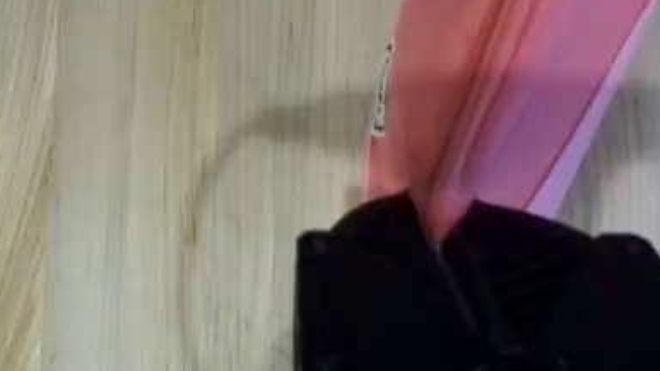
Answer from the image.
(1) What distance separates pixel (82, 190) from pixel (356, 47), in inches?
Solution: roughly 6.1 in
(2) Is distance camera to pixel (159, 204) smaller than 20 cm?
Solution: no
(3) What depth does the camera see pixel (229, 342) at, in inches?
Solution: roughly 11.7 in
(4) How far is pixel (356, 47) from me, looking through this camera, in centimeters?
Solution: roughly 28.0 cm
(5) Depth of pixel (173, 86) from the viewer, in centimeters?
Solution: roughly 29.9 cm
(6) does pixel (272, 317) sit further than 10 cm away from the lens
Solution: yes
